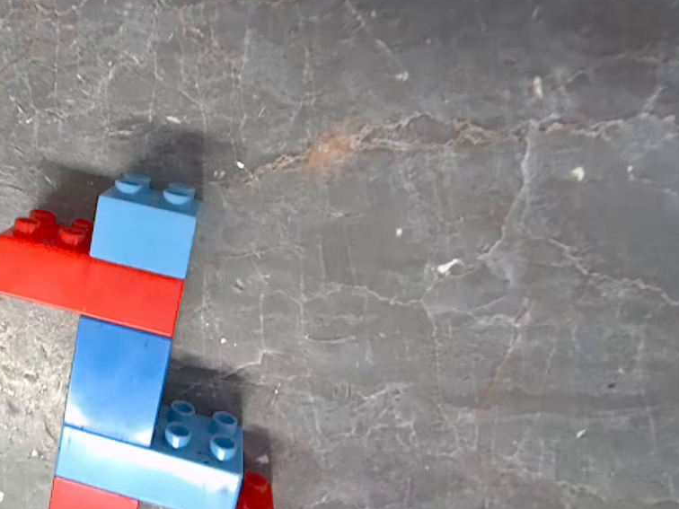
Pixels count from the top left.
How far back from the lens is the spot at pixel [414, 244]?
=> 23 cm
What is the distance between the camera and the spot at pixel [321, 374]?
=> 24 cm
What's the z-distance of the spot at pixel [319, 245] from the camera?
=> 23 cm
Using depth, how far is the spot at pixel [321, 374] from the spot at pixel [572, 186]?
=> 10 cm
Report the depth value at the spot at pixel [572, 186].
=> 24 cm
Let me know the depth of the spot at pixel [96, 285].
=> 19 cm
